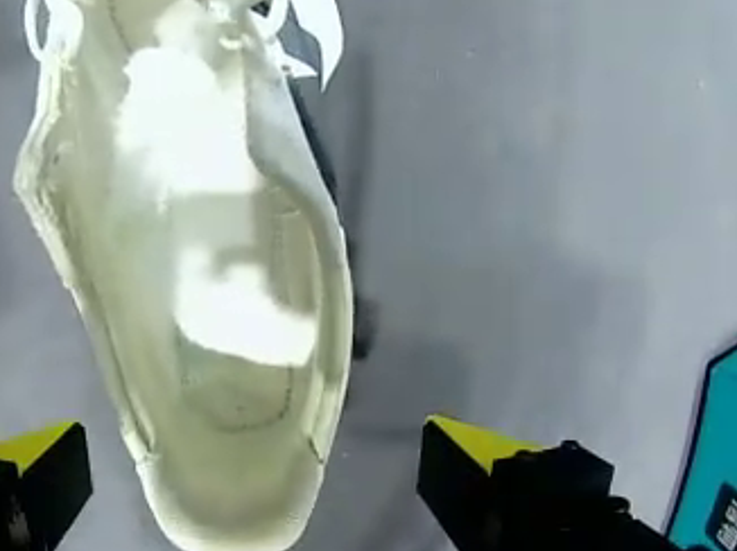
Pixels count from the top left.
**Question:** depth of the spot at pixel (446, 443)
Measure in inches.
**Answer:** The spot at pixel (446, 443) sits about 4.1 inches away.

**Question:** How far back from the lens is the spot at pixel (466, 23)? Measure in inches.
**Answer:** Around 8.1 inches.

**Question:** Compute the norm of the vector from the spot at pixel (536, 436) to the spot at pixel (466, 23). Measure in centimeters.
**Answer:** My estimate is 22.5 centimeters.

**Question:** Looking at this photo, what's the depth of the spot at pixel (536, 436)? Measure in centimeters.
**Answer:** I'd say 26.2 centimeters.

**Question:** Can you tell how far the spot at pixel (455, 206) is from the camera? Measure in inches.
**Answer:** Approximately 8.8 inches.

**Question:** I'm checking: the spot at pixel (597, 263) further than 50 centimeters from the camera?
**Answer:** No.

